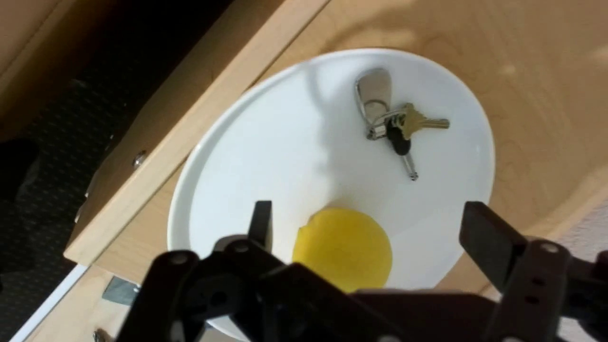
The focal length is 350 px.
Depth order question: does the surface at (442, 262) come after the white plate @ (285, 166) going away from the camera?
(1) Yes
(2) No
1
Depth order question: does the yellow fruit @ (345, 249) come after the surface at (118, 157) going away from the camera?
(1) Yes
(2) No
2
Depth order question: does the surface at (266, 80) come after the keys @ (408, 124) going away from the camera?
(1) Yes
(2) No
2
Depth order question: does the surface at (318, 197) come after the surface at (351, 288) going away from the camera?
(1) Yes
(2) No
1
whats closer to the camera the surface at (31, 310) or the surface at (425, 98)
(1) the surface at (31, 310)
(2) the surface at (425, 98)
2
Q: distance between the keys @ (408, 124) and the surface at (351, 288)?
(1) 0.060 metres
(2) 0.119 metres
2
